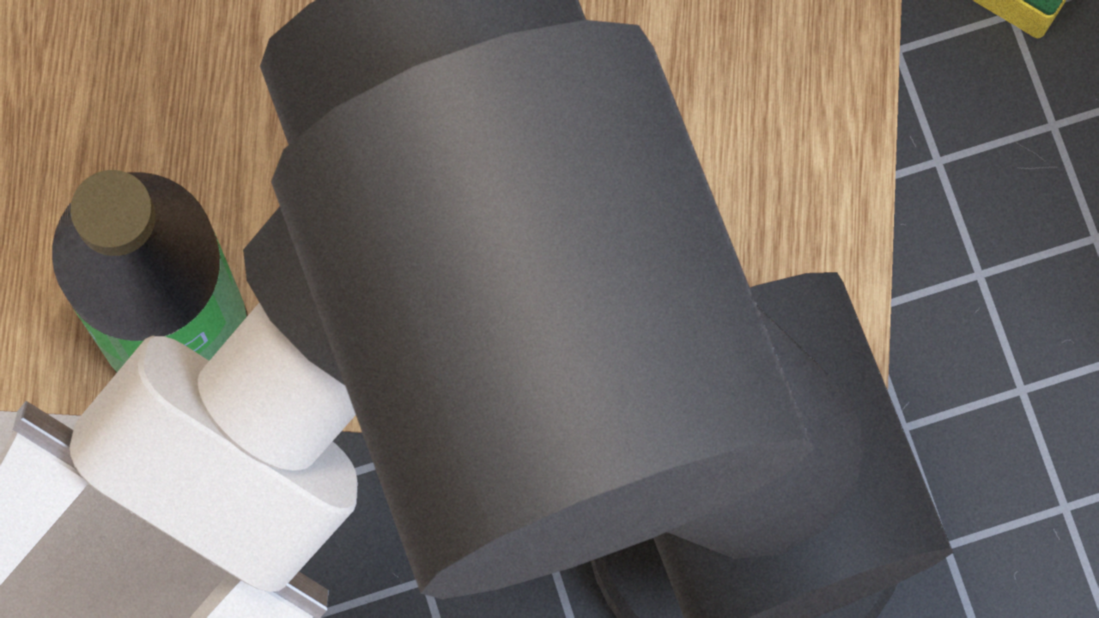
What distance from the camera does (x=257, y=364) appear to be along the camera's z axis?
96.5 centimetres

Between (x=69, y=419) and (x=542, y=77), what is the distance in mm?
1418

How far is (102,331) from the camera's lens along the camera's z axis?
1172 mm

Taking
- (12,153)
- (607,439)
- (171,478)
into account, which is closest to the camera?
(607,439)

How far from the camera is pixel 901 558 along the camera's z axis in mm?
1078

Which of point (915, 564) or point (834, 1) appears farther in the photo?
point (834, 1)

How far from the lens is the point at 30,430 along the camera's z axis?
989mm

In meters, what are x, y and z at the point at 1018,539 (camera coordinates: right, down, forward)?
(0.203, 0.100, 1.282)

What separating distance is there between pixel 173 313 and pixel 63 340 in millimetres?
160

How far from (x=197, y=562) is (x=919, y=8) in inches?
35.01

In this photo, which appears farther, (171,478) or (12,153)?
(12,153)

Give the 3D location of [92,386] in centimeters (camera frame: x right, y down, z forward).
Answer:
(-20.0, 3.4, 129.4)

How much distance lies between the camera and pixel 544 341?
696mm

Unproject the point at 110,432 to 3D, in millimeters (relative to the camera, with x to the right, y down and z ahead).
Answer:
(-145, 41, 977)

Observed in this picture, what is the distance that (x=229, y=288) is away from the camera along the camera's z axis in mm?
1217

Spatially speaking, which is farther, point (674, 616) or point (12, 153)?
point (12, 153)

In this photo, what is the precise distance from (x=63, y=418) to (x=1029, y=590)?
3.208 ft

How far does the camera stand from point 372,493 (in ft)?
4.22

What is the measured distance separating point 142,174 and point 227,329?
0.323 feet

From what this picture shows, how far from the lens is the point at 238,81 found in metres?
1.33

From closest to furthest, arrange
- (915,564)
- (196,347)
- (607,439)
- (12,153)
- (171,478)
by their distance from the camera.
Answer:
(607,439) → (171,478) → (915,564) → (196,347) → (12,153)

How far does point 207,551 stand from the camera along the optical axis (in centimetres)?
99.6

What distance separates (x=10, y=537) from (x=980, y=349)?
478mm
